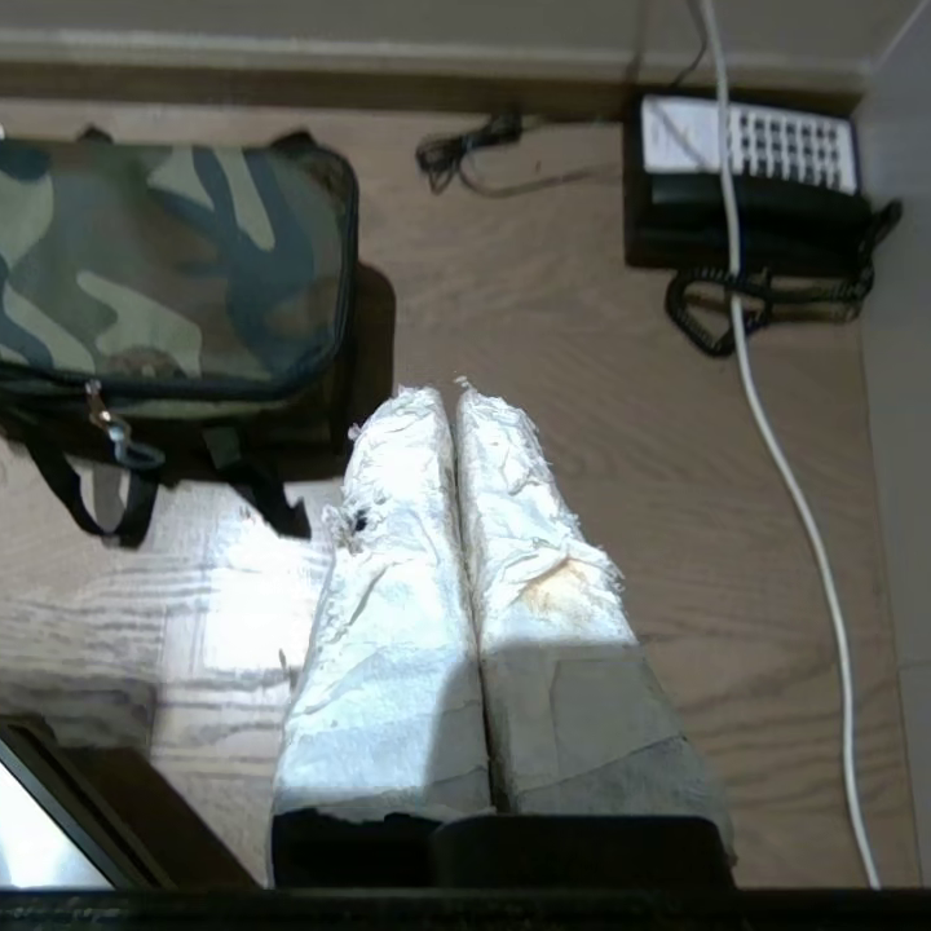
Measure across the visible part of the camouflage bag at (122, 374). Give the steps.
Real size ≈ 30.8 cm
Opposite edges: (120, 541), (125, 145)
Apparent size = √((125 - 120)² + (541 - 145)²) = 396 px
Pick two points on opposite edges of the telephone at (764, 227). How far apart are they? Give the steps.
Real size ≈ 22.1 cm
Opposite edges: (626, 224), (889, 231)
Apparent size = √((889 - 626)² + (231 - 224)²) = 263 px
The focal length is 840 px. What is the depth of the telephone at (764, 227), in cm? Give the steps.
Depth = focal length · real size / apparent size = 840 · 22.1 / 263 = 70.6 cm
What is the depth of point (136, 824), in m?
0.647
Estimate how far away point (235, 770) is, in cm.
65.8
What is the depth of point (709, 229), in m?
0.720
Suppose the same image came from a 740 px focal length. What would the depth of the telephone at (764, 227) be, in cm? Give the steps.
Depth = focal length · real size / apparent size = 740 · 22.1 / 263 = 62.2 cm
